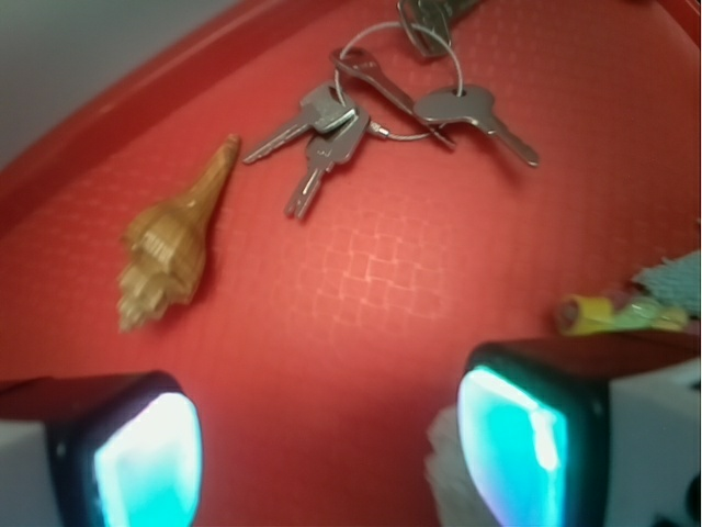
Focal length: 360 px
Q: Depth estimate for point x=218, y=493, please.
A: roughly 12.5 centimetres
Q: Give me the range from the camera to point x=653, y=278.
A: roughly 10.8 centimetres
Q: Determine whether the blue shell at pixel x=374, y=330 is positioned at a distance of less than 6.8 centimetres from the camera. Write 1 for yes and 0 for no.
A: I don't see a blue shell.
Q: Camera distance of the keys at pixel x=377, y=77?
A: roughly 14.2 centimetres
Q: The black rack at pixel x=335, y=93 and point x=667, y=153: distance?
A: I can't see the black rack here.
